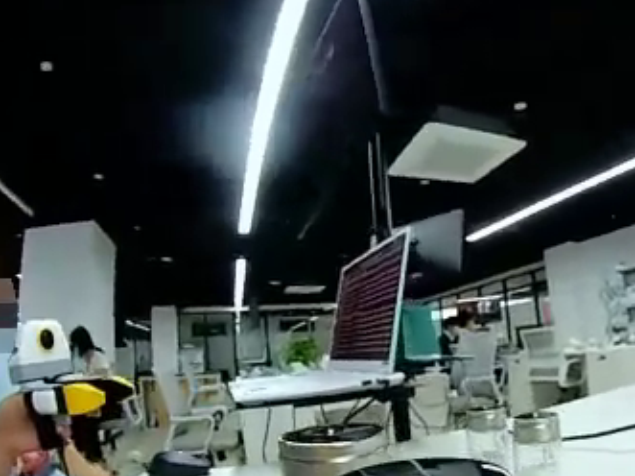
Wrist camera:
<question>Judging from the image, how far is the spot at (620,369) from the spot at (204,71)?
a: 1.30 m b: 2.26 m c: 6.84 m d: 3.93 m</question>
<answer>d</answer>
<question>How much distance separates the camera from the spot at (110,309)?
a: 3.07 m b: 4.68 m</question>
<answer>b</answer>
<question>Can you tell how far the spot at (231,146) is from the camera?
a: 1.66 m b: 3.48 m c: 0.79 m</question>
<answer>b</answer>
<question>Is it more than 1.3 m from the camera to the spot at (284,31)?
a: Yes b: No</question>
<answer>a</answer>
